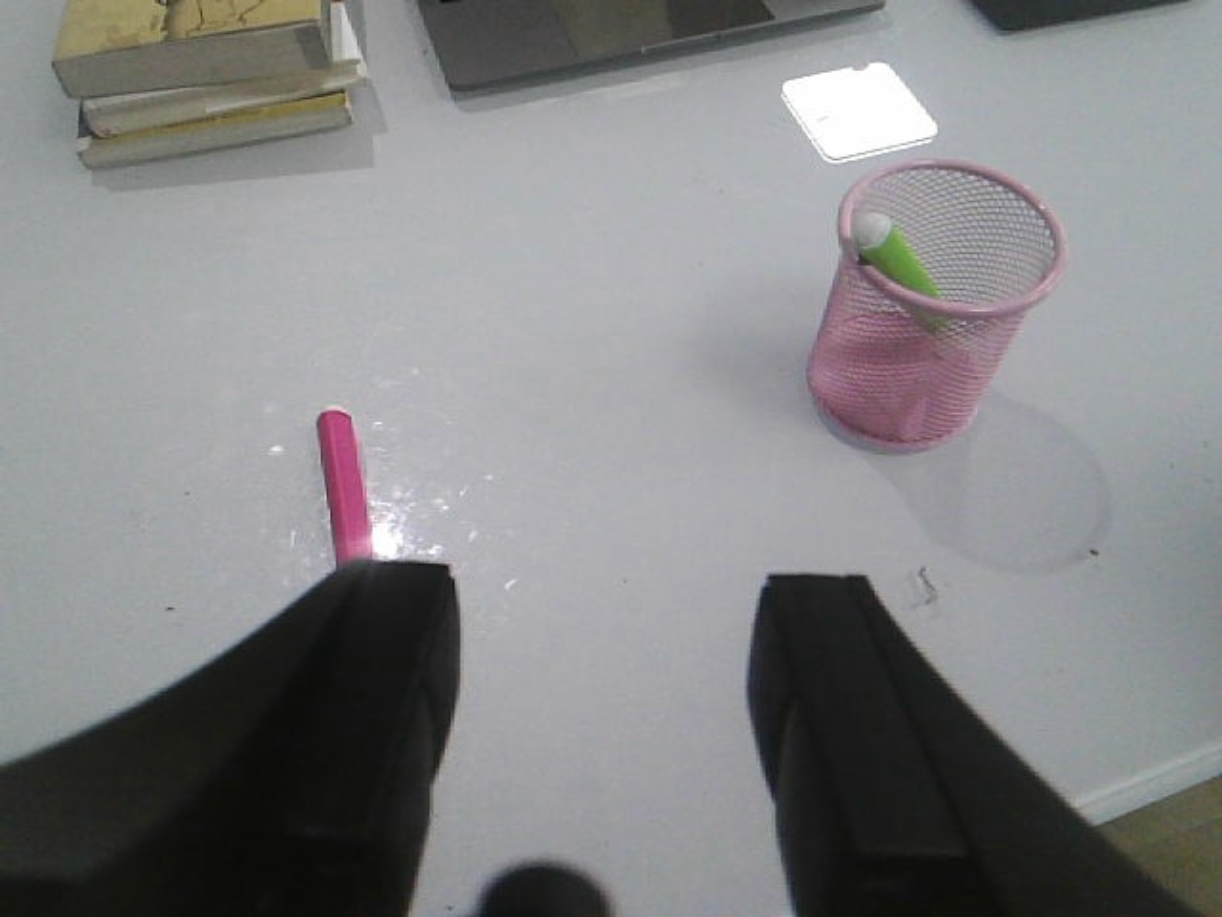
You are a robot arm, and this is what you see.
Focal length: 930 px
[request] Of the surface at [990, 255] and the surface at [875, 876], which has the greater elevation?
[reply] The surface at [875, 876].
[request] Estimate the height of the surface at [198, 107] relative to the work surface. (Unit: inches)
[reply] 1.0 inches.
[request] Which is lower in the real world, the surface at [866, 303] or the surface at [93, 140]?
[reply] The surface at [93, 140].
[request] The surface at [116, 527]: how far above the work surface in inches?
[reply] 0.0 inches.
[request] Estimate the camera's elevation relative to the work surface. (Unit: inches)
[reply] 14.2 inches.
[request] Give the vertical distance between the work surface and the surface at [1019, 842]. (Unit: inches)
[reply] 11.2 inches.
